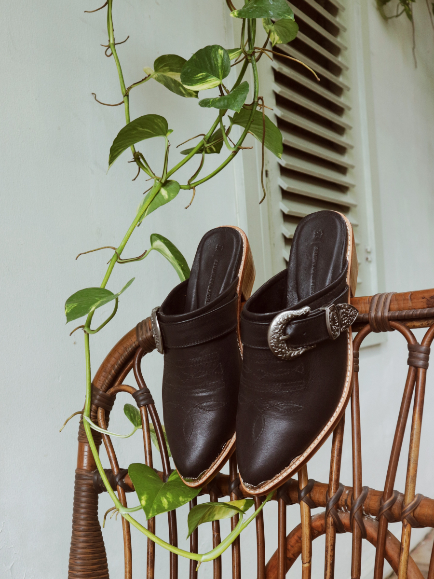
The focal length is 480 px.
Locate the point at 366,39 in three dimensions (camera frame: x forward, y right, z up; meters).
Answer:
(1.59, 0.49, 0.82)

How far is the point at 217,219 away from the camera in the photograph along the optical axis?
102cm

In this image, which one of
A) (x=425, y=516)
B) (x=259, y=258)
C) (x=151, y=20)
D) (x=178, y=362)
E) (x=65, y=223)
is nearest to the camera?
(x=425, y=516)

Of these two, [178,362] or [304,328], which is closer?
[304,328]

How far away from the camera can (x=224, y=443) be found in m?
0.44

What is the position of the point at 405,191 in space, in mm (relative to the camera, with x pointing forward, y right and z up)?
(1872, 728, 379)

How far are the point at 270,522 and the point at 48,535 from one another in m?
0.56

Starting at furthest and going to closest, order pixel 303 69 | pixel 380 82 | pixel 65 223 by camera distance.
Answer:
1. pixel 380 82
2. pixel 303 69
3. pixel 65 223

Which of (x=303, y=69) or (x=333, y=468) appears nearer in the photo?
(x=333, y=468)

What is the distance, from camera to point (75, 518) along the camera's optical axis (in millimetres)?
533

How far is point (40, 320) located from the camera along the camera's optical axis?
699 millimetres

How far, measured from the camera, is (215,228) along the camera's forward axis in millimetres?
598

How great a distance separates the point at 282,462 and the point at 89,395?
25 cm

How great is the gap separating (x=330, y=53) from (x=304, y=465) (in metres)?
1.36

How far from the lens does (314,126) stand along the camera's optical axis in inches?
52.1

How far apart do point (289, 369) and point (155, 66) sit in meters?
0.47

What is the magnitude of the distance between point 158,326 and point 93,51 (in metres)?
0.57

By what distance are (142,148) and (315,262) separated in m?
0.49

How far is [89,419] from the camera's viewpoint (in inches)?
21.1

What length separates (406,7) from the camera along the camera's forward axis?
1836 millimetres

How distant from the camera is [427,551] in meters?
1.53

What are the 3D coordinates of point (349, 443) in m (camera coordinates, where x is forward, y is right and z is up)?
(1.37, 0.37, -0.43)

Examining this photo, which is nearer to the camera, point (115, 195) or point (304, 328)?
point (304, 328)
